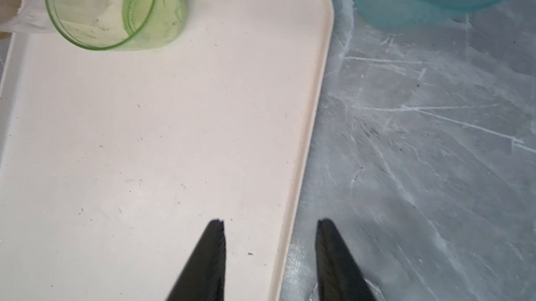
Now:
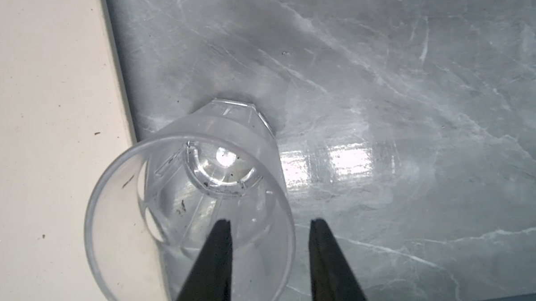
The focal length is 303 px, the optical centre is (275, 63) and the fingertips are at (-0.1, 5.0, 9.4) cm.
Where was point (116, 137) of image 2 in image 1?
[264, 264]
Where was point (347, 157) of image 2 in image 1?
out of view
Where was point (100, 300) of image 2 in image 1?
out of view
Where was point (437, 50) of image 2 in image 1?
out of view
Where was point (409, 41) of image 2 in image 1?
[519, 294]
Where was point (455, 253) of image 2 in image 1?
out of view
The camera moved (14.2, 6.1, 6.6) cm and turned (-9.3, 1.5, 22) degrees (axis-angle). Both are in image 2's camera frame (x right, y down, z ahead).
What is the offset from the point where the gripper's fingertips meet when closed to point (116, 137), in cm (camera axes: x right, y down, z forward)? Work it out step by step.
In image 1: (264, 264)
Lens distortion: small
With the camera's turn undone = (264, 264) rotated by (9.3, -1.5, -22) degrees = (318, 192)
Disparity in x = 318 - 116 = 202 px
Pixels from centre = 318 - 275 = 43 px
Depth = (focal length * move right - pixels from centre * move ahead) / disparity = (303 * 14.2 - 43 * 6.6) / 202 = (4302.6 - 283.8) / 202 = 4018.8 / 202 = 19.9 cm
Right of the camera ≈ -10.5 cm
Down from the camera ≈ 4.6 cm
From the fingertips = (right, down, depth) - fingertips = (-10.5, 4.6, 19.9) - (-0.1, 5.0, 9.4) = (-10.4, -0.4, 10.5) cm
If I closed now, would that point be between the fingertips? no
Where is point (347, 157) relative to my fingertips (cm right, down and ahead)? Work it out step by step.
In image 1: out of view, so can't triangulate
Depth ≈ 20.6 cm
Right of the camera ≈ 4.9 cm
Down from the camera ≈ 6.0 cm
From the fingertips = (right, down, depth) - fingertips = (4.9, 6.0, 20.6) - (-0.1, 5.0, 9.4) = (5.0, 1.0, 11.2) cm
If I closed now, would that point be between the fingertips? no
